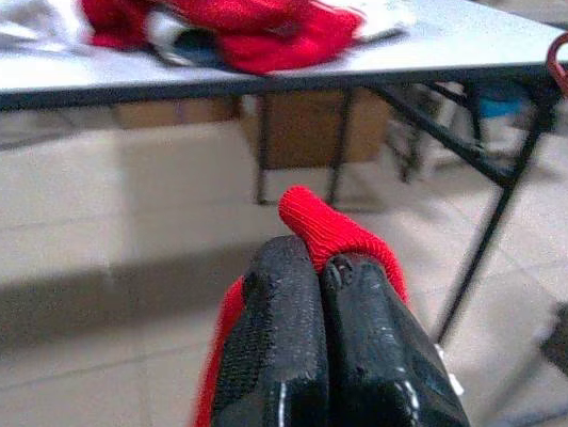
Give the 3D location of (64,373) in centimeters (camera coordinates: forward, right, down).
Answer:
(90.5, -46.8, 34.0)

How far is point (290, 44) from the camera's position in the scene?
0.442 metres

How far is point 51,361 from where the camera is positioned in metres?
0.923

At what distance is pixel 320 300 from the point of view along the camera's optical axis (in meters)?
0.071

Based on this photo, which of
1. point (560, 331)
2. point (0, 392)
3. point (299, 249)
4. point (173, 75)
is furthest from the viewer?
point (0, 392)

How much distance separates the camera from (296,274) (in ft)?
0.243

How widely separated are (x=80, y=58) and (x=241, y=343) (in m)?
0.456

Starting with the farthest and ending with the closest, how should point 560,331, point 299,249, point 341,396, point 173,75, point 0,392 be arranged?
point 0,392 > point 560,331 > point 173,75 > point 299,249 > point 341,396

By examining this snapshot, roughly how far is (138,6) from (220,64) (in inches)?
3.79

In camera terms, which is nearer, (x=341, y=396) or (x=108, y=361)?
(x=341, y=396)

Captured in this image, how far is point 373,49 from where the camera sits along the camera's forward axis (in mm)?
546

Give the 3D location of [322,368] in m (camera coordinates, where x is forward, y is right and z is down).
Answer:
(0.058, 0.005, 0.021)

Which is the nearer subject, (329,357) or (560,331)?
(329,357)

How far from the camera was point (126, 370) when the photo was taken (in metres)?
0.926

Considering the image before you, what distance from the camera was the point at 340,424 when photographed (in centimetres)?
6.0

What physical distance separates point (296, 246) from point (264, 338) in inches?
1.08

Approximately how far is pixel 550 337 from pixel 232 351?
784mm

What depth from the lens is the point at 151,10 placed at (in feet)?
1.420

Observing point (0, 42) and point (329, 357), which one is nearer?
point (329, 357)

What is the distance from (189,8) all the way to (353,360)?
0.412m

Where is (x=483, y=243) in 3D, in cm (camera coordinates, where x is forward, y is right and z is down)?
(85.5, 39.0, 6.1)

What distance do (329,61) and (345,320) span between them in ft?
1.534

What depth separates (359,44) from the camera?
1.822 ft
